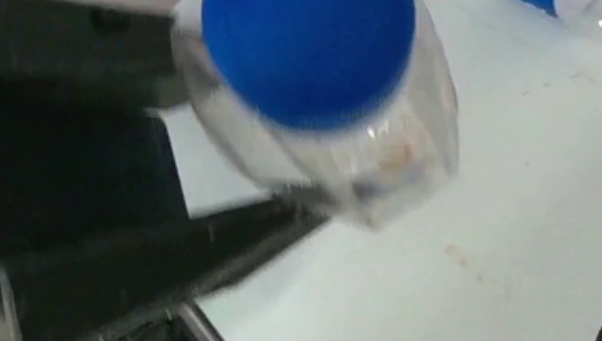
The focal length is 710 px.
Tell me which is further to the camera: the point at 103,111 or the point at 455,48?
the point at 455,48

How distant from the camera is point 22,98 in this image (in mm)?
177

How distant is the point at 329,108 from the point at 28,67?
0.284 ft

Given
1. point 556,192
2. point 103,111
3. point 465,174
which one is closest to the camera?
point 103,111

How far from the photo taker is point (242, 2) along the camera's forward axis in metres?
0.100

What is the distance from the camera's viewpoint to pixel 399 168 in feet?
0.477

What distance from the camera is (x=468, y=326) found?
0.438 metres

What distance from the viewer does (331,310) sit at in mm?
495

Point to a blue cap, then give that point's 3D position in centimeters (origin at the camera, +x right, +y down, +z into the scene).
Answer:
(308, 17), at (0.1, -2.0, 9.8)

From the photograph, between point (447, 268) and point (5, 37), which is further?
point (447, 268)

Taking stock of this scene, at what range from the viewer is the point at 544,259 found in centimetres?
42.8

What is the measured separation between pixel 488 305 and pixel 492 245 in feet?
0.129

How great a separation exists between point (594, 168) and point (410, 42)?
37.7 centimetres

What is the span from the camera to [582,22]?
442 millimetres

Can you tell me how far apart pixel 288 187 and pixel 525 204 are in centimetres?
31.4

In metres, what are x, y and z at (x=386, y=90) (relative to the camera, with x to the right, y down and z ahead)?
(0.012, -0.011, 0.098)

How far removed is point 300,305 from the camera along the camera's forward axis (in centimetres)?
51.0

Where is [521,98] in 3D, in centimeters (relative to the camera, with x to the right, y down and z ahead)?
(15.0, -4.9, 47.8)
